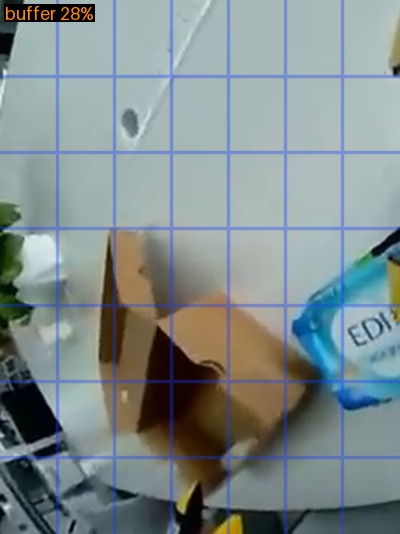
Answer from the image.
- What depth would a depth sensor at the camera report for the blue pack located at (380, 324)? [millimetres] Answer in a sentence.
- I'd say 253 millimetres.
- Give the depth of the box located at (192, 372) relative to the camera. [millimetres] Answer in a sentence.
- It's about 525 millimetres away.
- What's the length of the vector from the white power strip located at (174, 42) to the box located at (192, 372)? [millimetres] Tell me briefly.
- Close to 440 millimetres.
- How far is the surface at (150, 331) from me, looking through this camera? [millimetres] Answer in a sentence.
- It's roughly 400 millimetres from the lens.
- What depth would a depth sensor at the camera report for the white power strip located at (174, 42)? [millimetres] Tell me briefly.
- Maybe 354 millimetres.
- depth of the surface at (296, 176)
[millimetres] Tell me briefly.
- Depth: 306 millimetres.
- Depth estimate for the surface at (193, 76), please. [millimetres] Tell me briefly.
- Depth: 351 millimetres.
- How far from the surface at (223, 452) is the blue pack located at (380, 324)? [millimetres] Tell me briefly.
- Close to 398 millimetres.
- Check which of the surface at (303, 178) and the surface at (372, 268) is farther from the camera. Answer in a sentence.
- The more distant is the surface at (303, 178).
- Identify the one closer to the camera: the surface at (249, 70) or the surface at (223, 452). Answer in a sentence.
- The surface at (249, 70) is closer.
